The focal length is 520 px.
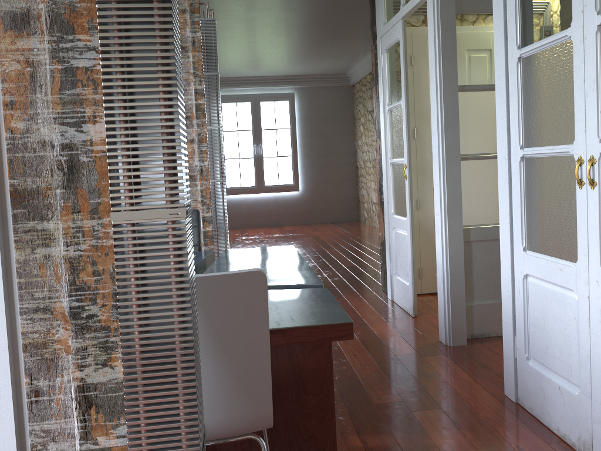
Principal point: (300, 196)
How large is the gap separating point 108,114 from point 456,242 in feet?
8.97

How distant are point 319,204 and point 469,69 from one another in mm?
7522

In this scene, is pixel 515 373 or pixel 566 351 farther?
pixel 515 373

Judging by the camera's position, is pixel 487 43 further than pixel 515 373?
Yes

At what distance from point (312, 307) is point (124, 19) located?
1264 millimetres

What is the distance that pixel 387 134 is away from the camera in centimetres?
424

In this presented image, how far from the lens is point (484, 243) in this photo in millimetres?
3335

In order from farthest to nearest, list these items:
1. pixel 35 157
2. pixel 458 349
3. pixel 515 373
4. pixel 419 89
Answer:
pixel 419 89, pixel 458 349, pixel 515 373, pixel 35 157

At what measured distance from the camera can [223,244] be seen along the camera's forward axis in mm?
3919

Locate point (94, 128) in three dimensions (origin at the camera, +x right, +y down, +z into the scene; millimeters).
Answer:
(-322, -106, 812)

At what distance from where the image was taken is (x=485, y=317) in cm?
334

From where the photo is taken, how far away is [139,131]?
0.80 meters

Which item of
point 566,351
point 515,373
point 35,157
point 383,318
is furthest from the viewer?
point 383,318

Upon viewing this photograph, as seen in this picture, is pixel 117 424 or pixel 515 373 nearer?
pixel 117 424

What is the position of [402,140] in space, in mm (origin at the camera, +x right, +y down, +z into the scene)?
(769, -425, 3923)

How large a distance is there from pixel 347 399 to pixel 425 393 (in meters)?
0.39

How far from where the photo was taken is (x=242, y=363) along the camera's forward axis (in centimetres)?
127

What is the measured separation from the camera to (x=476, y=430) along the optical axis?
2210 mm

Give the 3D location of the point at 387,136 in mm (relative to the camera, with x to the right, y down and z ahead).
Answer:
(711, -488, 4237)

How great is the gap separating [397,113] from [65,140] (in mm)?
3435

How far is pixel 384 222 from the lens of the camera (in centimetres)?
454

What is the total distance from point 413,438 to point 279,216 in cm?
850

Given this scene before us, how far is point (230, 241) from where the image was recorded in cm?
859
